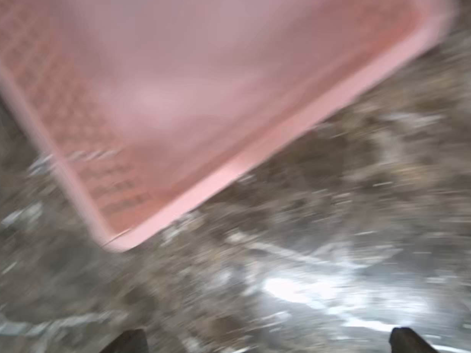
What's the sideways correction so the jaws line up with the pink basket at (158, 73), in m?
left 0.100 metres
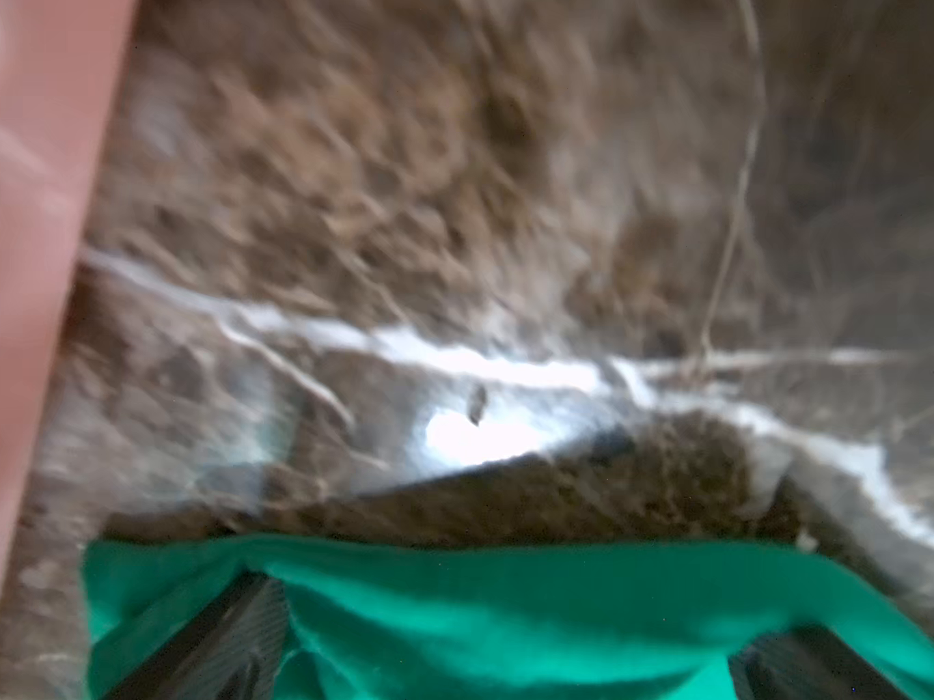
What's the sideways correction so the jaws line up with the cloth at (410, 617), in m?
left 0.017 metres
